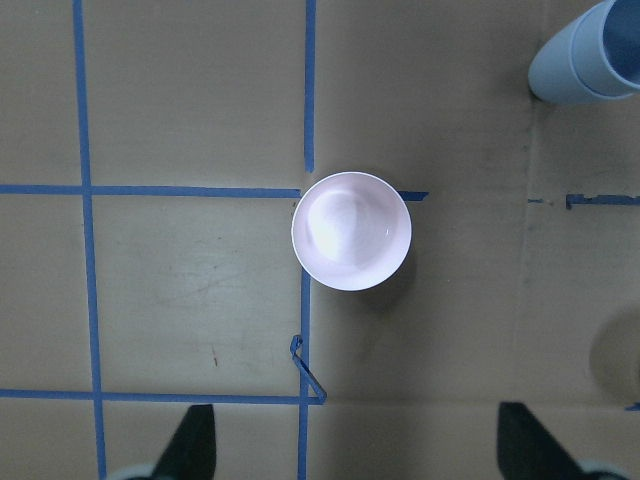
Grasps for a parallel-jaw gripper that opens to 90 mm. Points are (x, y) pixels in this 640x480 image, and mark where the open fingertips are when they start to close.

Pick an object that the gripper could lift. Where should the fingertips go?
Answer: [[364, 222], [412, 205]]

